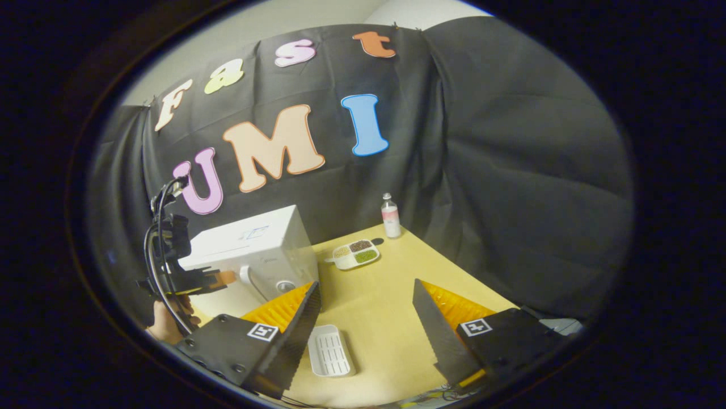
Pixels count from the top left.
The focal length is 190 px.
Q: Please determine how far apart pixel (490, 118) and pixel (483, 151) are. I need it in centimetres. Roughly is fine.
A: 16 centimetres
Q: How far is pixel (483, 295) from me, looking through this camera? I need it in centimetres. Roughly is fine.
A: 30 centimetres
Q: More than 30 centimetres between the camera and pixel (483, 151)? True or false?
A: True
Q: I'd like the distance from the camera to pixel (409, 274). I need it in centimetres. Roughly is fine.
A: 47 centimetres
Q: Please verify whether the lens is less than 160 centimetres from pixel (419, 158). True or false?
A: True
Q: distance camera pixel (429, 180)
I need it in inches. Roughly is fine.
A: 32 inches
